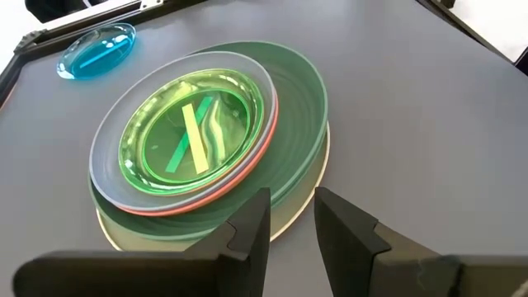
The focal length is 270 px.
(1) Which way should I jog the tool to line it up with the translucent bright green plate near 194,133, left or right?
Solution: left
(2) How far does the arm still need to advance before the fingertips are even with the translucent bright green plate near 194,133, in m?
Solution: approx. 0.176 m
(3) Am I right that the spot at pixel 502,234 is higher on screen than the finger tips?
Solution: no
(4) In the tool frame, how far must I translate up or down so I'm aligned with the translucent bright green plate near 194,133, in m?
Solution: down by 0.023 m
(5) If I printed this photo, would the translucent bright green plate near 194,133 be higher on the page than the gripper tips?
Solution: yes
